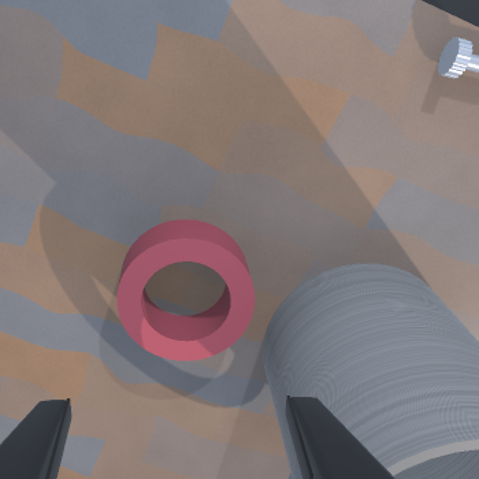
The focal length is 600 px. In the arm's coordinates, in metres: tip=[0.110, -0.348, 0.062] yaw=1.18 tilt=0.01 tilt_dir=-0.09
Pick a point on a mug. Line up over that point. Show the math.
Mug: pixel (427, 411)
Where the gripper would land: (175, 242)
Gap right in the picture ≈ 0.062 m
Gap up in the picture ≈ -0.011 m
Picture right, in the arm's axes = (cos(yaw), sin(yaw)) = (cos(1.18), sin(1.18)) = (0.381, 0.925)
Picture up, in the arm's axes = (-sin(yaw), cos(yaw)) = (-0.925, 0.381)
Move = gap right * picture right + gap up * picture up = 0.062 * (0.381, 0.925) + (-0.011) * (-0.925, 0.381) = (0.034, 0.053) m
Goal = tip + move = (0.110, -0.348) + (0.034, 0.053) = (0.144, -0.295) m
Length of the move = sqrt(0.034^2 + 0.053^2) = 0.063 m
Already lined up (within 0.02 m)? 0.063 >= 0.02, so no
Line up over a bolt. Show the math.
Bolt: pixel (463, 59)
Where the gripper would land: (175, 242)
Gap right in the picture ≈ 0.091 m
Gap up in the picture ≈ 0.065 m
Picture right, in the arm's axes = (cos(yaw), sin(yaw)) = (cos(1.18), sin(1.18)) = (0.381, 0.925)
Picture up, in the arm's axes = (-sin(yaw), cos(yaw)) = (-0.925, 0.381)
Move = gap right * picture right + gap up * picture up = 0.091 * (0.381, 0.925) + 0.065 * (-0.925, 0.381) = (-0.025, 0.109) m
Goal = tip + move = (0.110, -0.348) + (-0.025, 0.109) = (0.085, -0.239) m
Length of the move = sqrt((-0.025)^2 + 0.109^2) = 0.112 m
Already lined up (within 0.02 m)? 0.112 >= 0.02, so no
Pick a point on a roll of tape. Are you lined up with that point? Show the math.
Roll of tape: pixel (190, 329)
Where the gripper would land: (175, 242)
Gap right in the picture ≈ 0.005 m
Gap up in the picture ≈ -0.031 m
Picture right, in the arm's axes = (cos(yaw), sin(yaw)) = (cos(1.18), sin(1.18)) = (0.381, 0.925)
Picture up, in the arm's axes = (-sin(yaw), cos(yaw)) = (-0.925, 0.381)
Move = gap right * picture right + gap up * picture up = 0.005 * (0.381, 0.925) + (-0.031) * (-0.925, 0.381) = (0.031, -0.007) m
Goal = tip + move = (0.110, -0.348) + (0.031, -0.007) = (0.141, -0.355) m
Length of the move = sqrt(0.031^2 + (-0.007)^2) = 0.032 m
Lined up (within 0.02 m)? 0.032 >= 0.02, so no
